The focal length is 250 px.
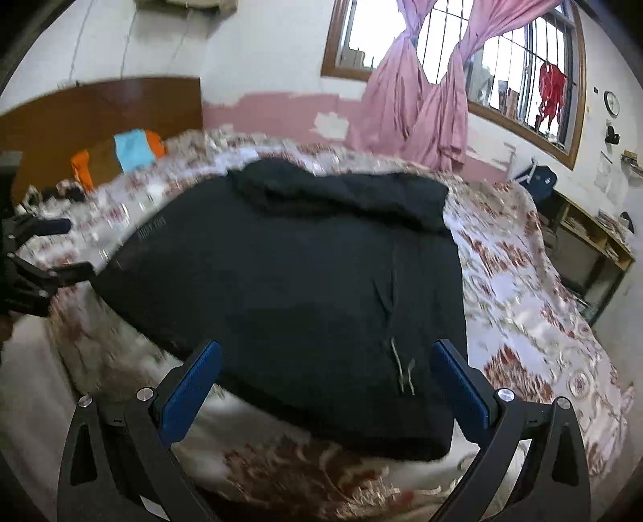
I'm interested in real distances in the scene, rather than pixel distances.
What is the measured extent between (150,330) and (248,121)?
5.236ft

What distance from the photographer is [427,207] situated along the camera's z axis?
17.05 inches

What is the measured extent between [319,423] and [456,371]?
0.136 meters

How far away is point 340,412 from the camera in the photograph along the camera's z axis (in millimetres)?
175

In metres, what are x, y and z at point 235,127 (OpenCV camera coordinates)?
(-0.595, -0.980, 1.418)

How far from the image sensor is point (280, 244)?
1.035ft

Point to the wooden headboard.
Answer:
(101, 117)

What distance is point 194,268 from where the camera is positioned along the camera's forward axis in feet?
0.856

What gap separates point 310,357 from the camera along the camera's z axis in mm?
196

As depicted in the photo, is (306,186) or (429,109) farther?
(429,109)

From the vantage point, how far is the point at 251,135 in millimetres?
1182

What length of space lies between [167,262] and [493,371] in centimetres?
44.5

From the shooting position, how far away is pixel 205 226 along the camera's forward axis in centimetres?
33.7

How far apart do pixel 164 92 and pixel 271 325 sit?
62.50 inches

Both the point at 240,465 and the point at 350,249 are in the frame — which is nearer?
the point at 240,465

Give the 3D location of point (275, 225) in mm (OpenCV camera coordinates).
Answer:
(-71, -69, 370)

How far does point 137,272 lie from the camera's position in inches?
10.40

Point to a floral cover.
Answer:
(523, 281)

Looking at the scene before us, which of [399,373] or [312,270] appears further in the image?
[312,270]
